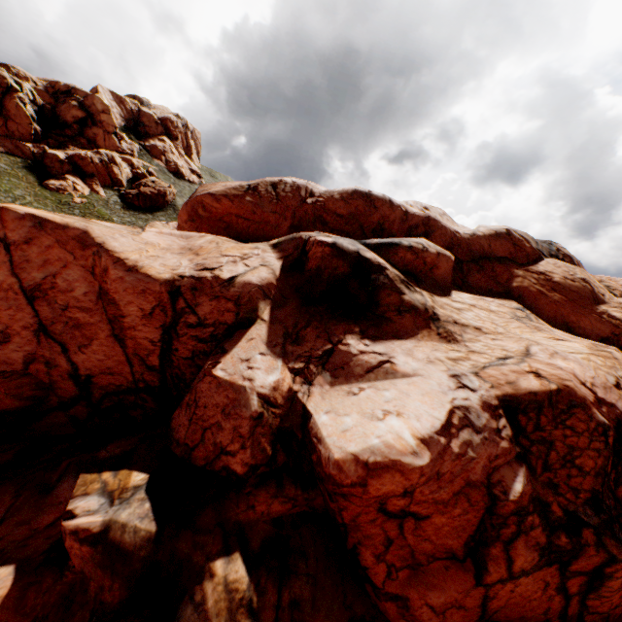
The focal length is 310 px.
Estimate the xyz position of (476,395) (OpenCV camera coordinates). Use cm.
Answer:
(647, 328, 1214)

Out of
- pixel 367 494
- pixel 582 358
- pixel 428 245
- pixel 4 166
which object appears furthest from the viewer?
pixel 4 166

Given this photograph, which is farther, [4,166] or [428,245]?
[4,166]

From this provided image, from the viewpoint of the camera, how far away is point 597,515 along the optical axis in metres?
10.2

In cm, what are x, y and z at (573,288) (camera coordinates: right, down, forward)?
(1968, -171, 2328)

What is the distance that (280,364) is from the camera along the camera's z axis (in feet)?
45.6

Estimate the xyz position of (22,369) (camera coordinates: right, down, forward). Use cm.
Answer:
(-1438, 293, 1552)

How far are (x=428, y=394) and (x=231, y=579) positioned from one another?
9.02 metres

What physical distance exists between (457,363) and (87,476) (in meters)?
15.4

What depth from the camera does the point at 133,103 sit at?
70.9m

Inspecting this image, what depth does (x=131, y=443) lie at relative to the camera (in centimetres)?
1335

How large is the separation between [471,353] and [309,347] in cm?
772

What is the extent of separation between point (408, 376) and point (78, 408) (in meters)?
16.7

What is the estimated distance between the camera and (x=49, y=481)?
12.3 meters

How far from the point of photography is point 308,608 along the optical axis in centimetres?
981

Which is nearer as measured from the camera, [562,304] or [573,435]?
[573,435]

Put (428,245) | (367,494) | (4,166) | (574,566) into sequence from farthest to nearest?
(4,166)
(428,245)
(574,566)
(367,494)

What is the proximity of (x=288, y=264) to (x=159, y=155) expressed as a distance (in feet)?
224

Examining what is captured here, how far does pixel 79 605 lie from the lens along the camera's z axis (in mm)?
9516

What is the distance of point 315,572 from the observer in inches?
420

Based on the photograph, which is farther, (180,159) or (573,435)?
(180,159)

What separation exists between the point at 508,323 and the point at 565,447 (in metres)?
8.50

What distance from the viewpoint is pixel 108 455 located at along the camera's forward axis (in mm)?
12344
